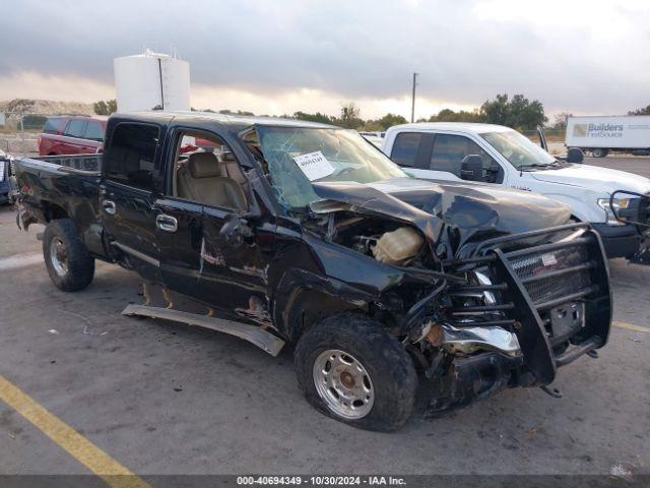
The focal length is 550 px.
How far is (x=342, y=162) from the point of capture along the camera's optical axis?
4.43 metres

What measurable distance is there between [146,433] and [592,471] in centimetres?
260

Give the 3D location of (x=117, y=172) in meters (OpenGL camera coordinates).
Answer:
(-1.88, 0.65, -4.98)

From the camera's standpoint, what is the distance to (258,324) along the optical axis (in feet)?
13.7

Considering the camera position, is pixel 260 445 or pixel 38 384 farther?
pixel 38 384

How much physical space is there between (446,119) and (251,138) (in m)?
46.2

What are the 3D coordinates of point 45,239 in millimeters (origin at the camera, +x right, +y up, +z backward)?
(-3063, 50, -6020)

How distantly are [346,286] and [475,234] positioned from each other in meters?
0.82

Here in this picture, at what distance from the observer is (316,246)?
11.1 feet

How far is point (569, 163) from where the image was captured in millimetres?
7926

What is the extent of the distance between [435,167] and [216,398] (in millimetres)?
5007

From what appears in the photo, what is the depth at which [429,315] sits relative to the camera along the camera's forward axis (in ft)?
10.2

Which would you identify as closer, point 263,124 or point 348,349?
point 348,349

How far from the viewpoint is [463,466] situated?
3.08 meters

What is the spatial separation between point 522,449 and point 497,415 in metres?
0.39

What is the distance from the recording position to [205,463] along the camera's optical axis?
10.1 feet

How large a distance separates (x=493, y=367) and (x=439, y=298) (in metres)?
0.48

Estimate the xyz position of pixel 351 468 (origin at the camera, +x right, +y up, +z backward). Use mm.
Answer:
(149, -1240, -3045)

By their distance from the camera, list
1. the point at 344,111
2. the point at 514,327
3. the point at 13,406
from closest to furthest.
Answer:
the point at 514,327, the point at 13,406, the point at 344,111

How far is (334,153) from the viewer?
14.6ft

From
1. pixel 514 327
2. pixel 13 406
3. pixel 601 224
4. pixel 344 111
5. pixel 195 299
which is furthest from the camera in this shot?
pixel 344 111

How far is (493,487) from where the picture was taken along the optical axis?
290 cm

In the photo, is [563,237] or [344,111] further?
[344,111]
